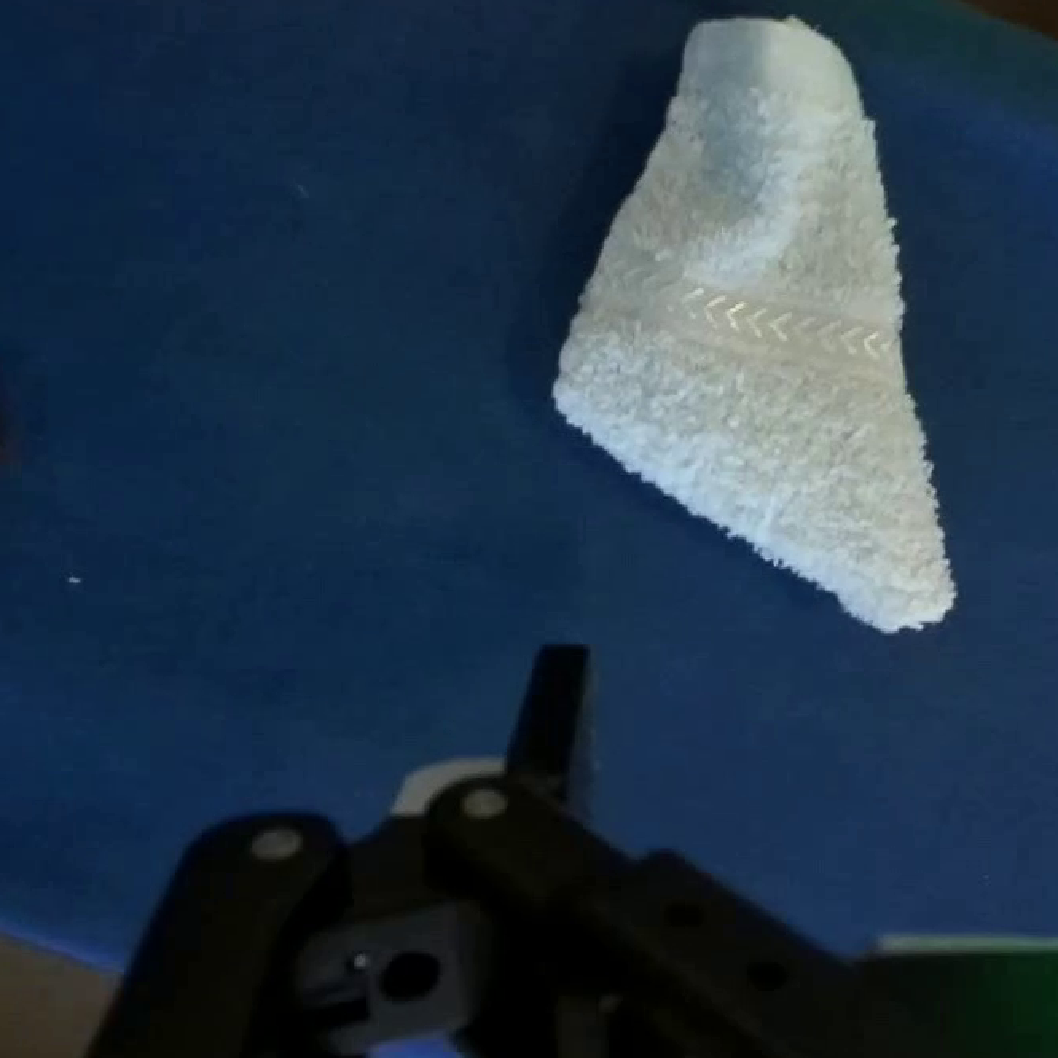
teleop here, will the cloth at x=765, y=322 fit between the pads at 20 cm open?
Yes
